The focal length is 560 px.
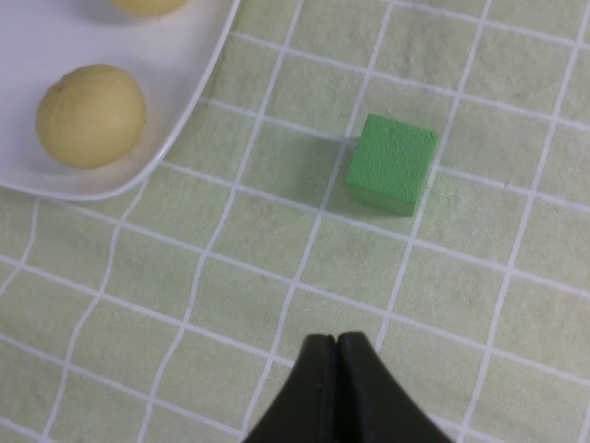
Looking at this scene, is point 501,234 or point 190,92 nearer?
point 501,234

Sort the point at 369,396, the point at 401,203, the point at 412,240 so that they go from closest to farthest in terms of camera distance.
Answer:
1. the point at 369,396
2. the point at 401,203
3. the point at 412,240

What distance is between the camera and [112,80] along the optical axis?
0.912 feet

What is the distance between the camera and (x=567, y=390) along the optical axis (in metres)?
0.251

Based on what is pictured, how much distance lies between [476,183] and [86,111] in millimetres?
192

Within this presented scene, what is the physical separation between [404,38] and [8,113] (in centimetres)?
22.3

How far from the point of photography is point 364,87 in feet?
0.971

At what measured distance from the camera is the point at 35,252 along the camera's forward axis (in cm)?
30.7

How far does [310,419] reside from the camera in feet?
0.265

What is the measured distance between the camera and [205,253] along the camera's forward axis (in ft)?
0.955

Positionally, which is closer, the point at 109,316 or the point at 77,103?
the point at 77,103

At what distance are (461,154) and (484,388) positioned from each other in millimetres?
114

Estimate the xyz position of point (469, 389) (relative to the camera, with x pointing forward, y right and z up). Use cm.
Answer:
(25.7, 8.1, -7.9)

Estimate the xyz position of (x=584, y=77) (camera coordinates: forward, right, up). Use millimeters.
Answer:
(279, 146, 72)

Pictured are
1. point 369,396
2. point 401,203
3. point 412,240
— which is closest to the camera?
point 369,396

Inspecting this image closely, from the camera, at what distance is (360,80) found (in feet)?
0.975

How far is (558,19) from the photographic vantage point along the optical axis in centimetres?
28.7

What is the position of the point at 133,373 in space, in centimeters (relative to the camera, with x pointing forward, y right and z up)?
(28.5, -8.2, -7.7)

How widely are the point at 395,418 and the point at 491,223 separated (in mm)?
209

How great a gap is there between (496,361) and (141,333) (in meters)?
0.176

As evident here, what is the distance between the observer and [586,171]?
0.269 meters

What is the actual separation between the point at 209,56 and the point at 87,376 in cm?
17.7

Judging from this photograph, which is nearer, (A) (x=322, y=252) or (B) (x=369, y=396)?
(B) (x=369, y=396)
